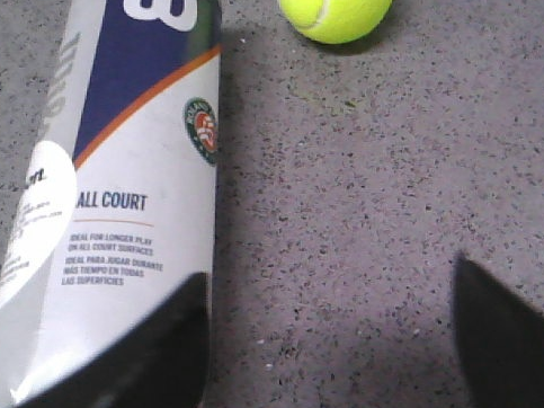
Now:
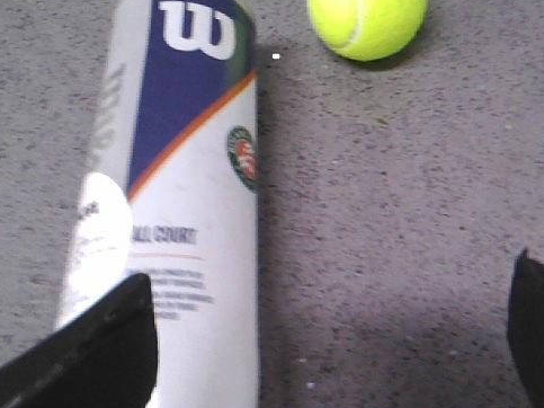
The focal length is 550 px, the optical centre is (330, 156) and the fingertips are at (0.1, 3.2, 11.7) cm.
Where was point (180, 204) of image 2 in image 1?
[131, 169]
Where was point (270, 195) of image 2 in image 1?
[234, 177]
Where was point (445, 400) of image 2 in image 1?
[407, 379]
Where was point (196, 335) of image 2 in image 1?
[141, 301]
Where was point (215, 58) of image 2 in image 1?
[175, 28]
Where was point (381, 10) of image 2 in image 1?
out of view
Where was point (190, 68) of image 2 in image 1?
[149, 36]
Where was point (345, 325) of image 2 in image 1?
[306, 305]
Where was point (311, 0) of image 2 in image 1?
out of view
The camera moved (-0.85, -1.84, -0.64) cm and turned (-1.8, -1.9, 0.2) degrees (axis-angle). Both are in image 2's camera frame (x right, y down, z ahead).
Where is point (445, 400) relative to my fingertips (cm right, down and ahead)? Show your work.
Same point in image 1: (407, 379)
Lens distortion: small
Without the rotation = (407, 379) rotated by (1.8, 1.9, -0.2) degrees = (425, 360)
Shift in y = 360 − 400 = -40 px
Pixels from centre = 360 − 156 = 204 px
Depth = (focal length × move down − pixels from centre × move ahead) / shift = (550 × (-1.84) − 204 × (-0.64)) / (-40) = (-1012 − (-130.56)) / (-40) = -881.44 / (-40) = 22.0 cm
Right of the camera = (x − centre x) × depth / focal length = (445 − 330) × 22.0 / 550 = 4.6 cm
Down from the camera = (y − centre y) × depth / focal length = (400 − 156) × 22.0 / 550 = 9.8 cm
Offset = (right, down, depth) − fingertips = (4.6, 9.8, 22.0) − (0.1, 3.2, 11.7) = (4.5, 6.6, 10.3) cm
Is that point where the fingertips would close? no
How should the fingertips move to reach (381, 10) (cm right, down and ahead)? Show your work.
Same point in image 1: out of view, so can't triangulate
Estimated depth ≈ 28.2 cm
Right of the camera = (x − centre x) × depth / focal length = (381 − 330) × 28.2 / 550 = 2.6 cm
Down from the camera = (y − centre y) × depth / focal length = (10 − 156) × 28.2 / 550 = -7.5 cm
Offset = (right, down, depth) − fingertips = (2.6, -7.5, 28.2) − (0.1, 3.2, 11.7) = (2.5, -10.7, 16.5) cm
Is that point where the fingertips would close? no
